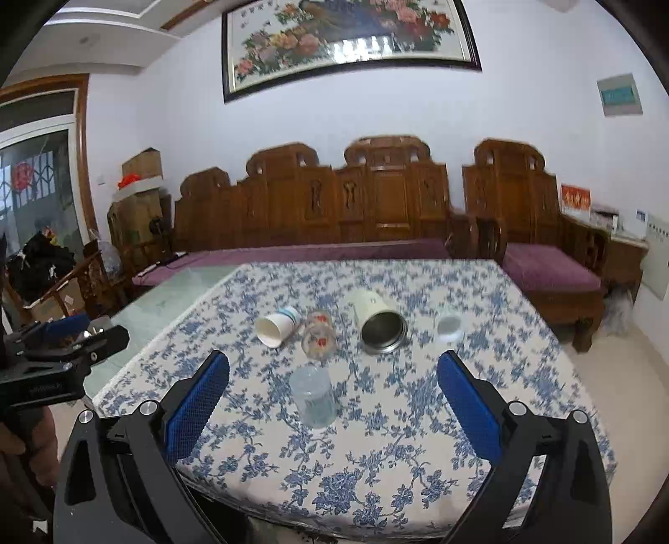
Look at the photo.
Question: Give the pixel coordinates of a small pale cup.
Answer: (448, 324)

